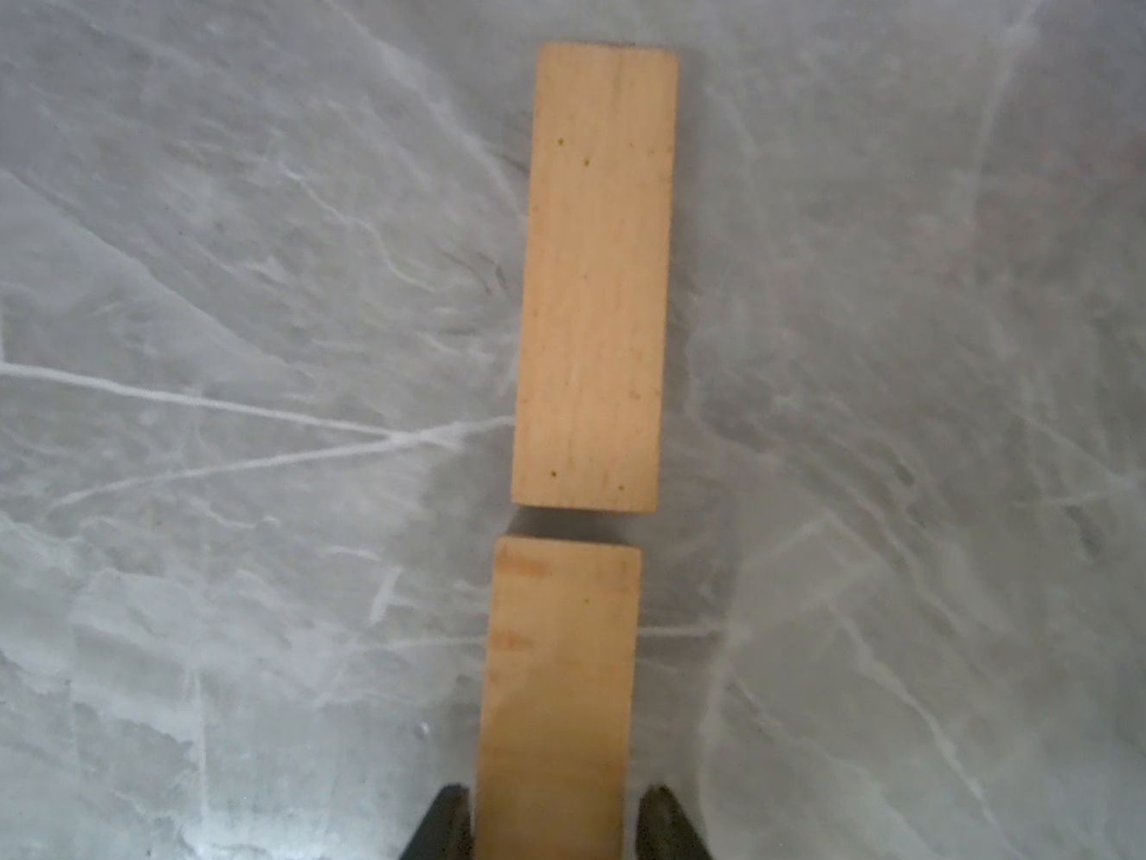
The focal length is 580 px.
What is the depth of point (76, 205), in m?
0.113
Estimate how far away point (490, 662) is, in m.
0.092
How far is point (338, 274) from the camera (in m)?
0.113
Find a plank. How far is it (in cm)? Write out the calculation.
Position in the image: (601, 137)
Edge pixels: (583, 507), (610, 46)
Span in pixels = sqrt((610 - 583)^2 + (507 - 46)^2) = 462 px
Actual span ≈ 7.5 cm
Depth = focal length * actual span / span in pixels = 580 * 7.5 / 462 = 9.4 cm
